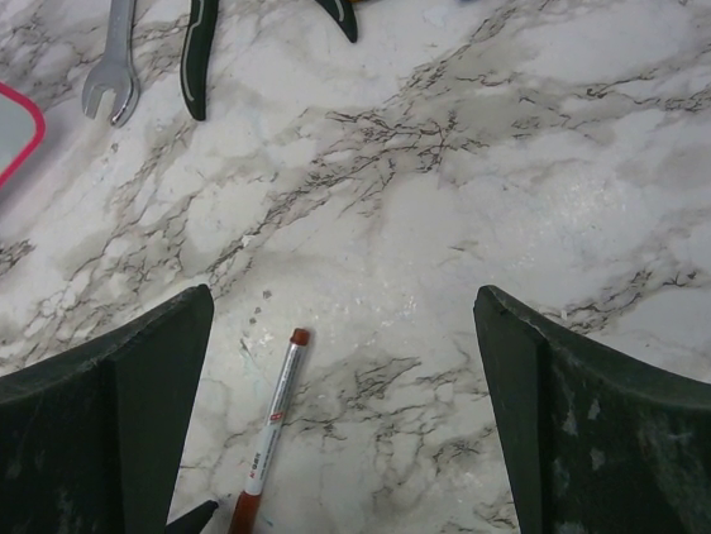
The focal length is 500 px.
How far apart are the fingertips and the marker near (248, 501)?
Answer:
212 mm.
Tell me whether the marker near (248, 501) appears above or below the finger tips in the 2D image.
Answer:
Below.
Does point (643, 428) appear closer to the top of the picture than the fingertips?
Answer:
No.
